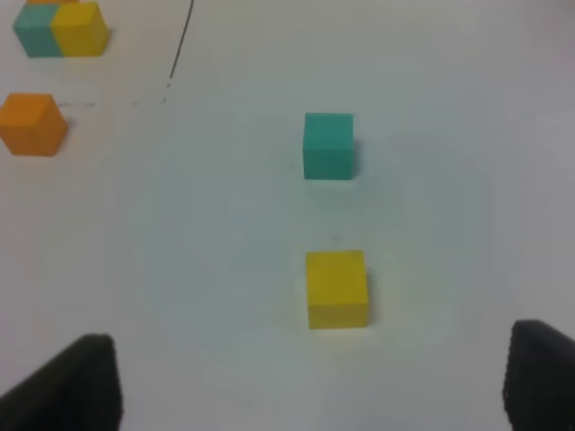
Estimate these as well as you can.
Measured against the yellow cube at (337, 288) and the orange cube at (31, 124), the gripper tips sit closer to the yellow cube.
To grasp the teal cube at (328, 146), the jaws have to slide right.
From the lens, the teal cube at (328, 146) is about 43.1 centimetres away.
